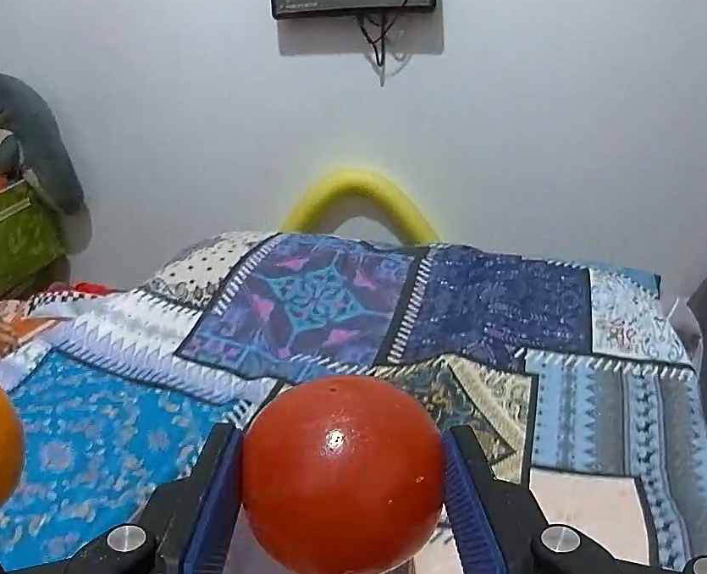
[request] Compare the depth of pixel (611,179) and pixel (618,479); which is closer to the camera?
[reply] pixel (618,479)
[request] In this picture, how far from the camera is pixel (104,267)?
[reply] 162.9 cm
[request] depth from camera for pixel (354,126)
[reply] 129.8 cm
